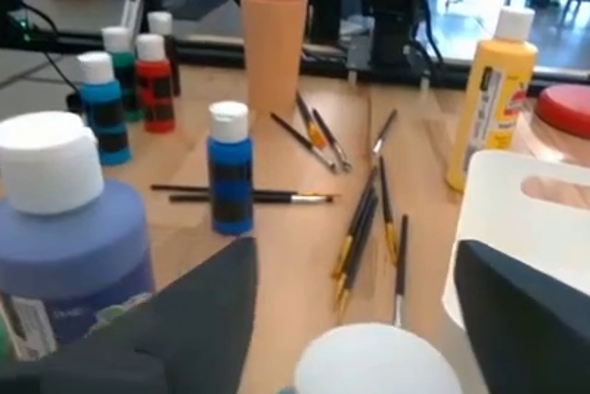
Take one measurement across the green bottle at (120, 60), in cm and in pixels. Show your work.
True span ≈ 9.9 cm
Endpoints: (116, 27), (128, 121)
Span in pixels = √((128 - 116)² + (121 - 27)²) = 95 px
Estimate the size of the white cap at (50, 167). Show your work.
True span ≈ 3.1 cm
Endpoints: (33, 114), (64, 210)
Span in pixels = √((64 - 33)² + (210 - 114)²) = 101 px
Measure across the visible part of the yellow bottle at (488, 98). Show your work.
True span ≈ 4.7 cm
Endpoints: (466, 93), (522, 107)
Span in pixels = √((522 - 466)² + (107 - 93)²) = 58 px
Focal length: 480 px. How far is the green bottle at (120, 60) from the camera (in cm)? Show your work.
Depth = focal length × true span / span in pixels = 480 × 9.9 / 95 = 50.0 cm
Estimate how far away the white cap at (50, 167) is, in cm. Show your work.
Depth = focal length × true span / span in pixels = 480 × 3.1 / 101 = 14.7 cm
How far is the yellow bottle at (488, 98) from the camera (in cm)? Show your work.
Depth = focal length × true span / span in pixels = 480 × 4.7 / 58 = 38.9 cm
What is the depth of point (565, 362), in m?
0.067
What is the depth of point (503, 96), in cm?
39.0
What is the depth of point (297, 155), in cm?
49.7
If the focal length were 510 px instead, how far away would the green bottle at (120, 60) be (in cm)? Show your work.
Depth = focal length × true span / span in pixels = 510 × 9.9 / 95 = 53.1 cm
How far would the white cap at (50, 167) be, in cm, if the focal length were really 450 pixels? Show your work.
Depth = focal length × true span / span in pixels = 450 × 3.1 / 101 = 13.8 cm
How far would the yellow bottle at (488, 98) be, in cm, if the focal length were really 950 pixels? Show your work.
Depth = focal length × true span / span in pixels = 950 × 4.7 / 58 = 77.0 cm
